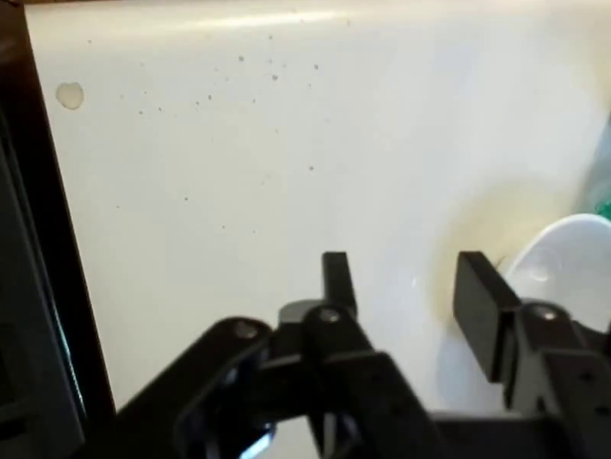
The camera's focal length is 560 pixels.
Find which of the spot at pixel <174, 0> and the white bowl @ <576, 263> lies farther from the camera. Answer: the white bowl @ <576, 263>
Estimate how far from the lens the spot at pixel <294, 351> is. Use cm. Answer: 12.1 centimeters
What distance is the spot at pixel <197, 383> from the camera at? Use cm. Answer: 10.2 centimeters
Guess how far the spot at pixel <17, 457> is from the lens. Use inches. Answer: 12.5 inches
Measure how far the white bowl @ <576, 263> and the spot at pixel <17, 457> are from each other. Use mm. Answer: 395 millimeters
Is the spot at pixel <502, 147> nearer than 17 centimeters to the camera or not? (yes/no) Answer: no
